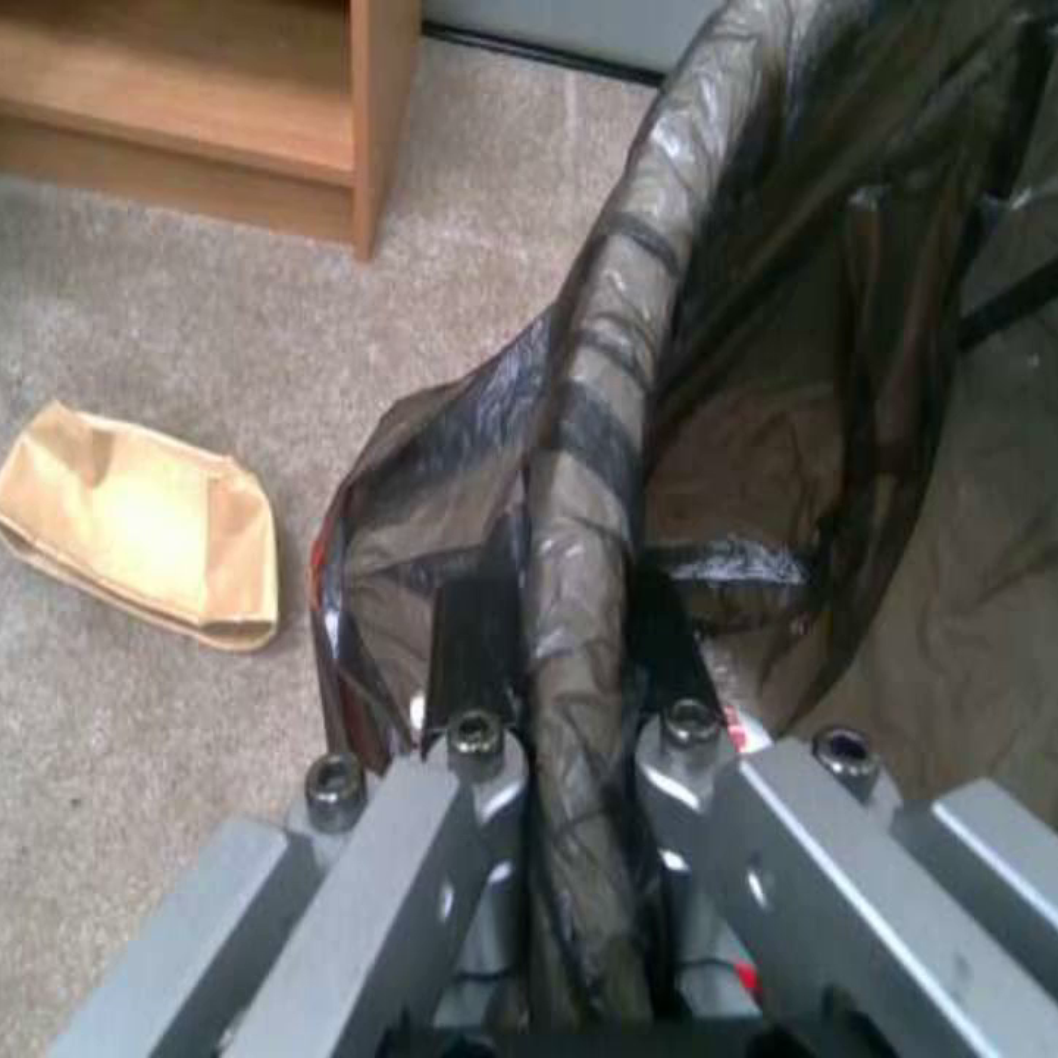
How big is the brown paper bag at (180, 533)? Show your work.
Physical span ≈ 18.4 cm
Edges: (6, 457), (279, 577)
Span in the image = √((279 − 6)² + (577 − 457)²) = 298 px
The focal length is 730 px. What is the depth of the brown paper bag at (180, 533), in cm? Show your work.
Distance from the camera = focal length × physical span ÷ span in the image = 730 × 18.4 ÷ 298 = 45.1 cm
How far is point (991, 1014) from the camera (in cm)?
6.4
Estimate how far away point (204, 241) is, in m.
0.660
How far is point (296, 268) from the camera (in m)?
0.660
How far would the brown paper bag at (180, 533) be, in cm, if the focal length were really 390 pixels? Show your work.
Distance from the camera = focal length × physical span ÷ span in the image = 390 × 18.4 ÷ 298 = 24.1 cm
